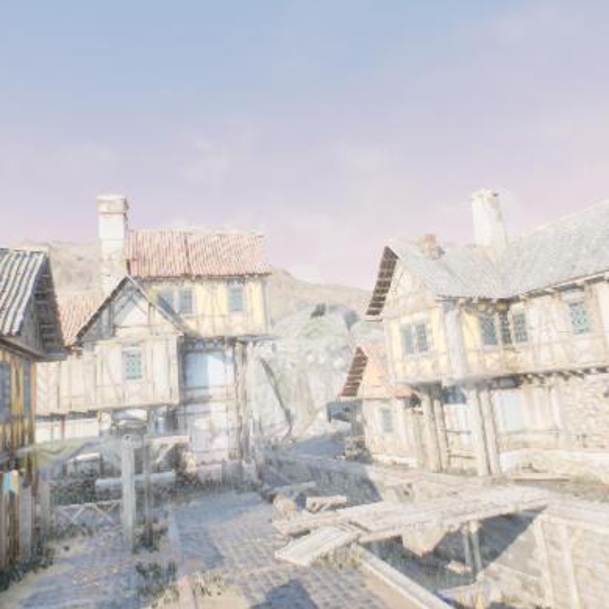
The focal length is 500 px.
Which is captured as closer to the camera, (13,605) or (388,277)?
(13,605)

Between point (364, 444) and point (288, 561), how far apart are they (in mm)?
20402

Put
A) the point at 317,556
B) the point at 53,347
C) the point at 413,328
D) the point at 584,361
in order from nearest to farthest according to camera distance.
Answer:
1. the point at 317,556
2. the point at 53,347
3. the point at 584,361
4. the point at 413,328

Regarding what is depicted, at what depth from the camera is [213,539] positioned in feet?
46.8

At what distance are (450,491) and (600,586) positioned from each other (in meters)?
5.12

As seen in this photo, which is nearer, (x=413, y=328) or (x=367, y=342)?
(x=413, y=328)

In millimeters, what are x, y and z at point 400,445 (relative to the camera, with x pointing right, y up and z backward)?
(4696, -7102, -25169)

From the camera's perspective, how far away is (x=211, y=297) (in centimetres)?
2415

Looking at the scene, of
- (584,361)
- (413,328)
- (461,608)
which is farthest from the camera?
(413,328)

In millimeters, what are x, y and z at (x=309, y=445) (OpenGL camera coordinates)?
(289, -10527, -36860)

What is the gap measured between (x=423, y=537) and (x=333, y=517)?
782 cm

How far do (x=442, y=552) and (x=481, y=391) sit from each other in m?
6.48

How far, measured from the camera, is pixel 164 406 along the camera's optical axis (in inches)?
874

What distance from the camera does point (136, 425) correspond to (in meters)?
21.8

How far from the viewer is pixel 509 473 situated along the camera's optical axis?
19819 millimetres

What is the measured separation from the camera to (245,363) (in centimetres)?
6320

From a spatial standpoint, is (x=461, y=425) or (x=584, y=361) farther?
(x=461, y=425)

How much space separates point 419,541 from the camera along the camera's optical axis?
20.7 meters

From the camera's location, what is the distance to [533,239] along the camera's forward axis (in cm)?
2197

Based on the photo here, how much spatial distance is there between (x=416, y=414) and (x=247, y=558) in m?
14.0

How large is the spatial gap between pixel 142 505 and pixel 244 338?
8.93m

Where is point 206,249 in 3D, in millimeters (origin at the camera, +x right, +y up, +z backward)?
(-5167, 2831, -25829)

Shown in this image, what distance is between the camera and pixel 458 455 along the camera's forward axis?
2156cm
